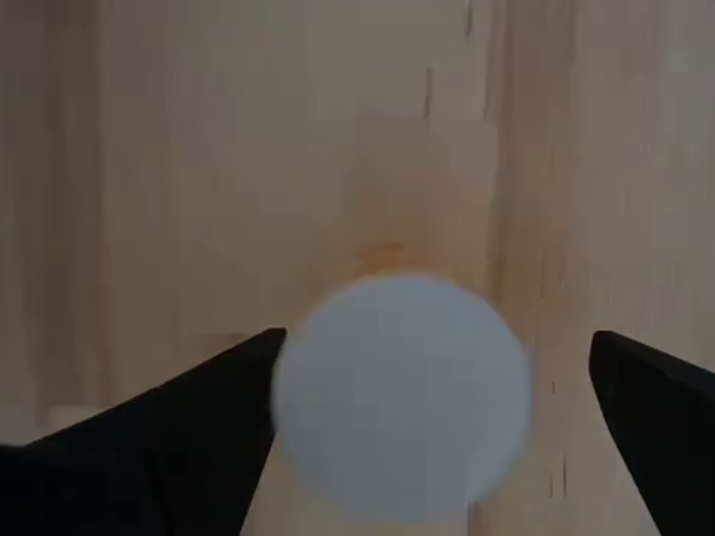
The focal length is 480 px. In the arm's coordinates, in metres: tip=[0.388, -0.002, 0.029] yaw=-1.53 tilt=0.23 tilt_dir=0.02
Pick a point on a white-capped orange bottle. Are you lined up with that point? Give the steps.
White-capped orange bottle: pixel (402, 395)
Going straight down, the gripper lands at: (450, 357)
Error right in the picture: about -0.010 m
Error up in the picture: about 0.003 m
Picture right, in the arm's axes = (cos(yaw), sin(yaw)) = (cos(-1.53), sin(-1.53)) = (0.041, -0.999)
Picture up, in the arm's axes = (-sin(yaw), cos(yaw)) = (0.999, 0.041)
Move = error right * picture right + error up * picture up = -0.010 * (0.041, -0.999) + 0.003 * (0.999, 0.041) = (0.003, 0.010) m
Goal = tip + move = (0.388, -0.002) + (0.003, 0.010) = (0.391, 0.008) m
Length of the move = sqrt(0.003^2 + 0.010^2) = 0.010 m
Lined up (within 0.02 m)? 0.010 < 0.02, so yes
